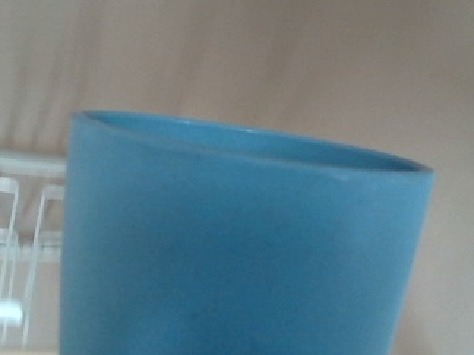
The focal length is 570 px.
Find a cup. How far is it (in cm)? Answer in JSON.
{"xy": [237, 311], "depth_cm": 9.3}
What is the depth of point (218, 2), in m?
0.445
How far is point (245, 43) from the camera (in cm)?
47.5
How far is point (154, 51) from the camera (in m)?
0.467
